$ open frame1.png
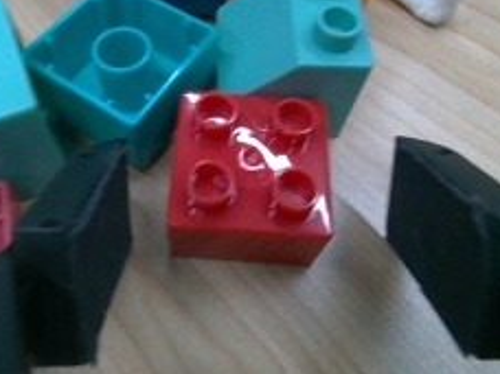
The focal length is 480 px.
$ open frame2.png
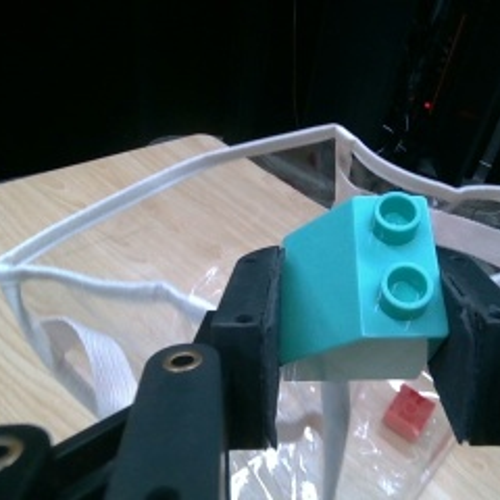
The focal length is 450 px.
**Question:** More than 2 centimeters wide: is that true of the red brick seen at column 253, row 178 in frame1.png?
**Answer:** Yes.

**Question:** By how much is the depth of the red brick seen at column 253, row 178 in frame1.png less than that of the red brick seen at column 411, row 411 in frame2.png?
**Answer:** 26.8 centimeters.

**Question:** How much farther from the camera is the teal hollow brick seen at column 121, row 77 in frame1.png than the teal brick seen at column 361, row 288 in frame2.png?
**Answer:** 2.5 centimeters.

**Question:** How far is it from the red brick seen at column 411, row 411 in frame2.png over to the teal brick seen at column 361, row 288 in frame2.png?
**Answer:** 31.9 centimeters.

